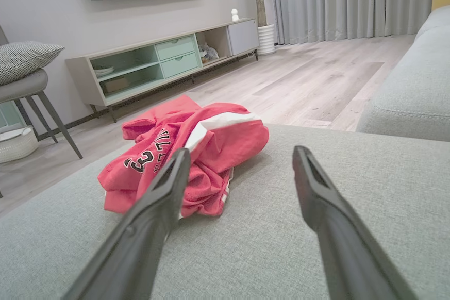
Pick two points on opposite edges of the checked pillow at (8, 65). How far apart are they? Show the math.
True span ~ 18.0 cm
Endpoints: (1, 46), (15, 81)
Span in the image = sqrt((15 - 1)**2 + (81 - 46)**2) = 38 px
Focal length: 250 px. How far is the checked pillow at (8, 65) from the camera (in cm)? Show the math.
Depth = focal length * true span / span in the image = 250 * 18.0 / 38 = 118.4 cm
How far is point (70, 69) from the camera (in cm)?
189.5
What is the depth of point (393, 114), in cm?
53.5
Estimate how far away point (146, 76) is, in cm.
230.7
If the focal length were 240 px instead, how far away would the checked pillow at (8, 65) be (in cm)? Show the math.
Depth = focal length * true span / span in the image = 240 * 18.0 / 38 = 113.7 cm
